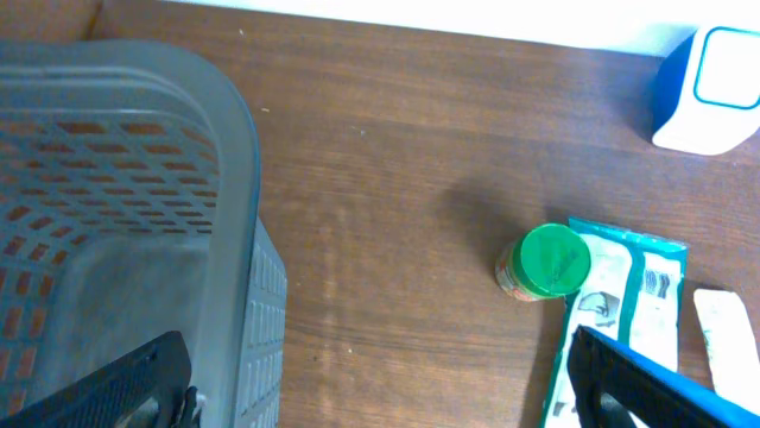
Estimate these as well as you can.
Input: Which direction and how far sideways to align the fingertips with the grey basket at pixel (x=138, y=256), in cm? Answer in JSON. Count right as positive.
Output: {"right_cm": -26.3}
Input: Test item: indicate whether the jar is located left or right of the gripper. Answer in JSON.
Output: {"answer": "right"}
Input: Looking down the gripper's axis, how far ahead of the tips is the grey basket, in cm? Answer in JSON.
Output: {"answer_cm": 28.1}
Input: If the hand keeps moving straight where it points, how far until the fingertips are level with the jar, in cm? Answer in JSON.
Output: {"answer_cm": 23.0}
